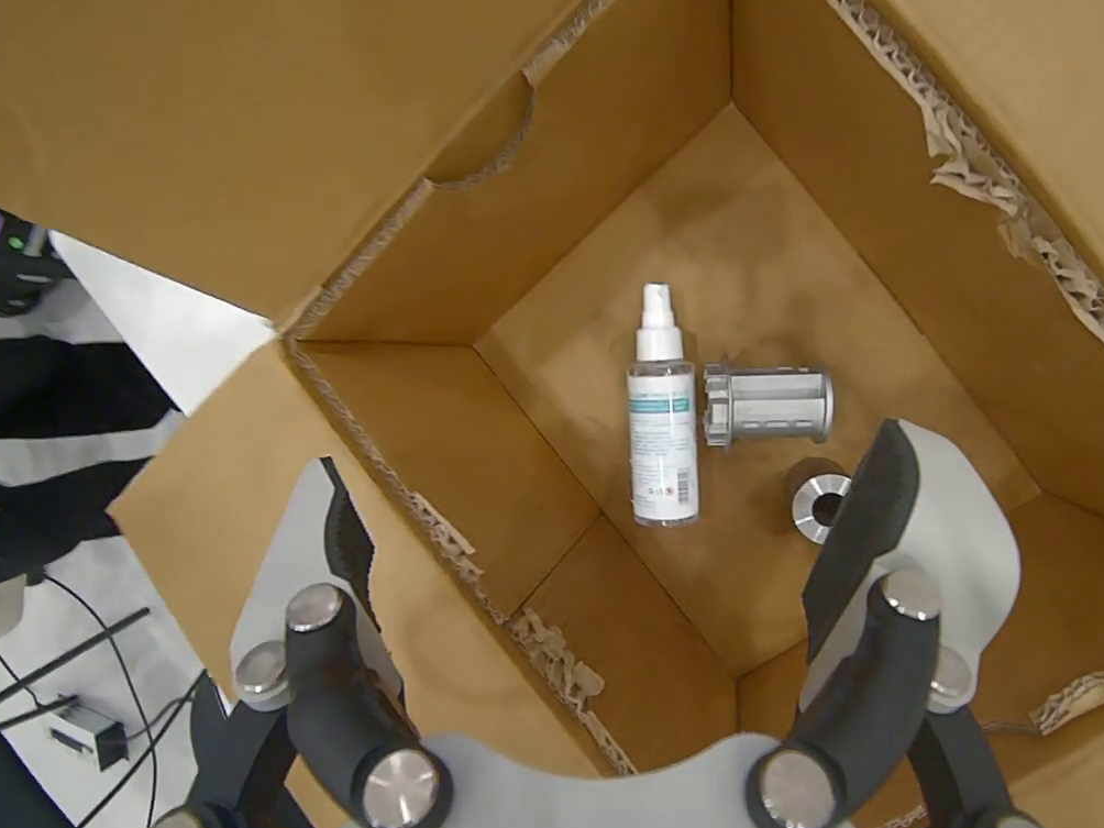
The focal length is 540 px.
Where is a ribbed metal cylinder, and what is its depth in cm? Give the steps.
Pixel: (769, 401)
Edges: (705, 406), (834, 406)
Size in pixels = 834 - 705 = 129 px
Actual size ≈ 6.8 cm
Distance from the camera = focal length * actual size / size in pixels = 540 * 6.8 / 129 = 28.5 cm
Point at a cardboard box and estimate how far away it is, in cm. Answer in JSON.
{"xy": [928, 100], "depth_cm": 15.6}
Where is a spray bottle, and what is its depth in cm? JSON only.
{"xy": [662, 423], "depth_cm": 29.8}
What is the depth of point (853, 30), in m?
0.16
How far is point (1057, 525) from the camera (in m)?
0.26
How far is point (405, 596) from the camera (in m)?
0.21
